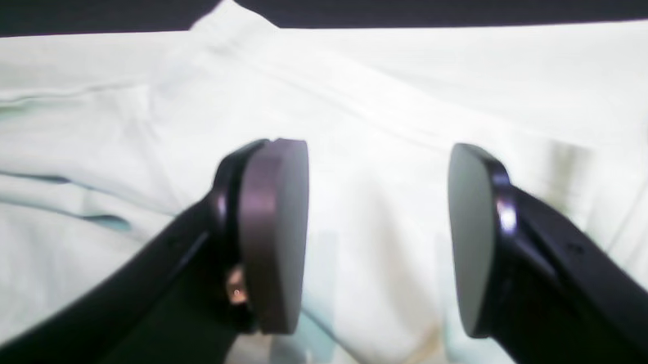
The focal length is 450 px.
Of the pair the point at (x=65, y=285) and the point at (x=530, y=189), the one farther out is the point at (x=65, y=285).
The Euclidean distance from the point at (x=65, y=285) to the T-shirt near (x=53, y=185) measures 4.6 cm.
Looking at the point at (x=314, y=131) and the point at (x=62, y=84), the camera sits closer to the point at (x=314, y=131).
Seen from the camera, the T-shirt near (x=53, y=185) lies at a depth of 21.6 cm.
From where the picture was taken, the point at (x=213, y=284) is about 8.5 cm away.
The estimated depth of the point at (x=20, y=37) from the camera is 23.9 cm.
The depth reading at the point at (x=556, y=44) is 17.9 cm.
